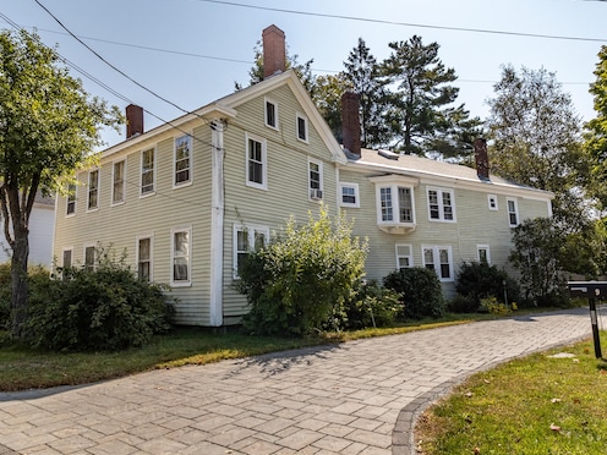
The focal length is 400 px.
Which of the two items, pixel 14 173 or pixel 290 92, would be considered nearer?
pixel 14 173

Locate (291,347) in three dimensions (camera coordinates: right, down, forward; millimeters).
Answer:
(-259, 2706, 8940)

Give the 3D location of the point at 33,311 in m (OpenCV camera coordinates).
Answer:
(-6.25, 1.94, 9.24)

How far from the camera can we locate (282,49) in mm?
16439

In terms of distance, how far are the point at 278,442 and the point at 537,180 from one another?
3126cm

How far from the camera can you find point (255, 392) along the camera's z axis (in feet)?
17.8

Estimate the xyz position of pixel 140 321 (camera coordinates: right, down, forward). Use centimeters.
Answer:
(-389, 223, 951)

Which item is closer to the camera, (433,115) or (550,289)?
(550,289)

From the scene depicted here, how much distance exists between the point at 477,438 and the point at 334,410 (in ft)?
5.20

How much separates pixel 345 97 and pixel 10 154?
14.8 meters

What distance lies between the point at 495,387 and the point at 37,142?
10755 millimetres

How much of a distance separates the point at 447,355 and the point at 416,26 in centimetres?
770

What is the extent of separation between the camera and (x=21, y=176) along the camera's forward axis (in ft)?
33.6

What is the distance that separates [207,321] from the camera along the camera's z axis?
11.9 metres

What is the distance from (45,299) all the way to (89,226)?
28.2ft

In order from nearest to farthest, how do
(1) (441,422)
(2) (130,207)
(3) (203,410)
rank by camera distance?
(1) (441,422)
(3) (203,410)
(2) (130,207)

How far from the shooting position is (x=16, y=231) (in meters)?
10.5

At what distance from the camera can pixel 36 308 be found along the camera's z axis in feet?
30.2

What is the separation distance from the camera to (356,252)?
34.9 ft

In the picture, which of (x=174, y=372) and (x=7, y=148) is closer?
(x=174, y=372)

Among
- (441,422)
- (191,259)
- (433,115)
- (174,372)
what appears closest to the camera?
(441,422)

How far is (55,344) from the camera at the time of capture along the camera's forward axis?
877cm

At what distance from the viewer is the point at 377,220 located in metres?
18.6
